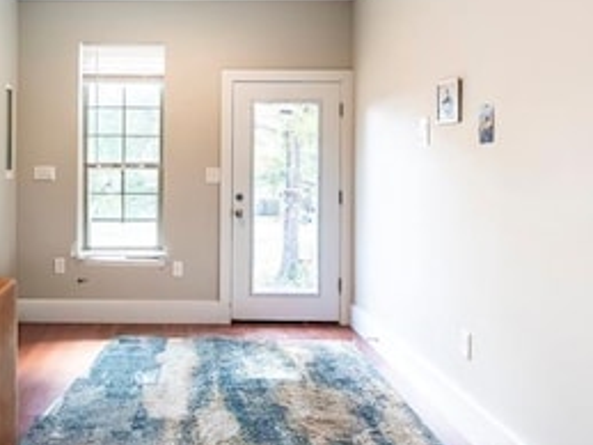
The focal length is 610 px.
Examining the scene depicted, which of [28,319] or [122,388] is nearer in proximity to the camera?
[122,388]

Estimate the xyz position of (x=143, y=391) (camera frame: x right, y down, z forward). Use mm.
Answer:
(-851, 900, 3315)

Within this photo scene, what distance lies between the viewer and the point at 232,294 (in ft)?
16.0

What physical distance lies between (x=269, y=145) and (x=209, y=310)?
1.37 m

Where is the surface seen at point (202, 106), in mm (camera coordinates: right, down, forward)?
(-758, -909, 4690)

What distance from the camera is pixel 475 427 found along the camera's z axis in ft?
9.87

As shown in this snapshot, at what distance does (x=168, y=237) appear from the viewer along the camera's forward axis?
4.77 m

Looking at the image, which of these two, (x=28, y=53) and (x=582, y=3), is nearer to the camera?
(x=582, y=3)

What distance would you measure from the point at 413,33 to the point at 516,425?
2102mm

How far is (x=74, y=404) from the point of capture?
3.05 meters

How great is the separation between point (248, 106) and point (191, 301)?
5.21ft

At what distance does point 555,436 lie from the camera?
243 cm

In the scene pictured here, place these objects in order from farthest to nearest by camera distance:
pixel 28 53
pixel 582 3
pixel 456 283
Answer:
pixel 28 53 → pixel 456 283 → pixel 582 3

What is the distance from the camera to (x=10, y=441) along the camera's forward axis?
2310mm

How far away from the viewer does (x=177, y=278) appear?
15.8 feet

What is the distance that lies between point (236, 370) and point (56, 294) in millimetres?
1764

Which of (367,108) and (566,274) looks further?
(367,108)

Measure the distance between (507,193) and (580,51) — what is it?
0.67m

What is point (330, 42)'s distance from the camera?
4821mm

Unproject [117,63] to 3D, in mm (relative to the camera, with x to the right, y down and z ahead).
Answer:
(-1422, -1257, 4580)

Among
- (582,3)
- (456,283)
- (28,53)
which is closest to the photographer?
(582,3)

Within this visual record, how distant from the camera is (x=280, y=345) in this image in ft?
14.4

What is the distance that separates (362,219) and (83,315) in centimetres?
227
